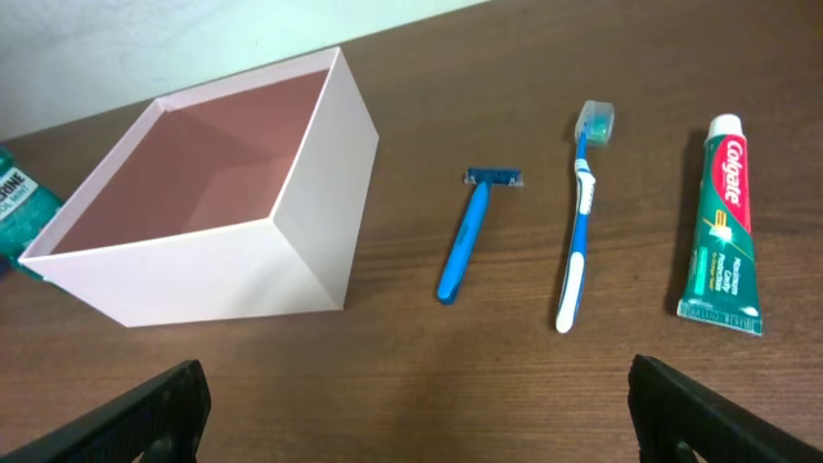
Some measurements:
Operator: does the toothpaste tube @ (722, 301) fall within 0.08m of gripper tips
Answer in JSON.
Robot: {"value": false}
